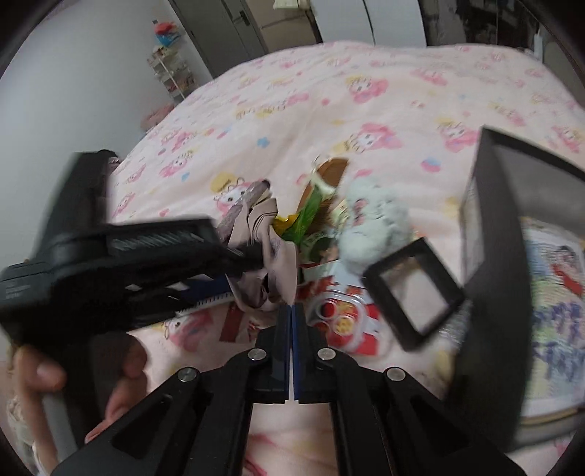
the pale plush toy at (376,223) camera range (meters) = 0.176
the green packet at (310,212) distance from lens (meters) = 0.241
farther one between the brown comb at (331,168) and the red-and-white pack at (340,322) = brown comb
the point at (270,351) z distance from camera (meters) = 0.087
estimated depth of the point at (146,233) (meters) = 0.104
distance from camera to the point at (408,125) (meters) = 0.279
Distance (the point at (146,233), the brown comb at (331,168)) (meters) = 0.242
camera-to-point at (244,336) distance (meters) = 0.185
